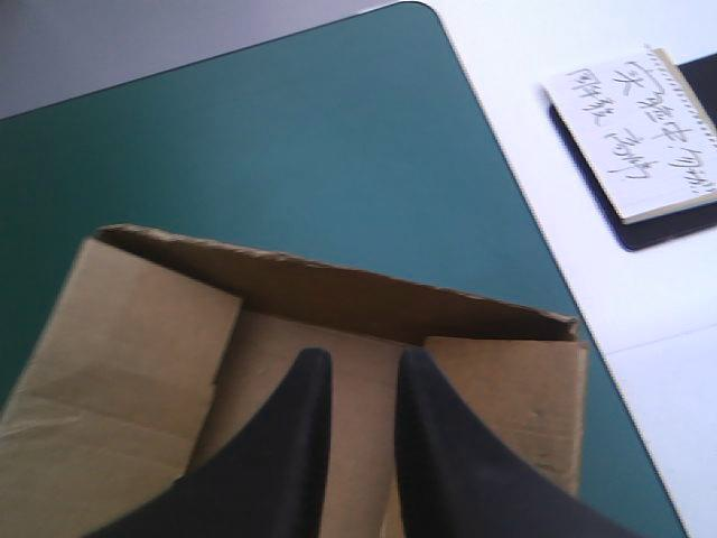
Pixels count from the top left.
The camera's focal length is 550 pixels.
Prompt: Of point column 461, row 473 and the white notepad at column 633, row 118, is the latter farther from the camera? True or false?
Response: True.

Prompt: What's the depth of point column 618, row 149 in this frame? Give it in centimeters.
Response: 44.4 cm from the camera.

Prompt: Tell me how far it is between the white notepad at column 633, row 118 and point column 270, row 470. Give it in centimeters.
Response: They're about 46.6 cm apart.

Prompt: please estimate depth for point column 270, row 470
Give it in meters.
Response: That's 0.074 m.

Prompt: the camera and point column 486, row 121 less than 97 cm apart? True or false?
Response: True.

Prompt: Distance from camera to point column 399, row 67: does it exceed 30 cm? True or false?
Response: True.

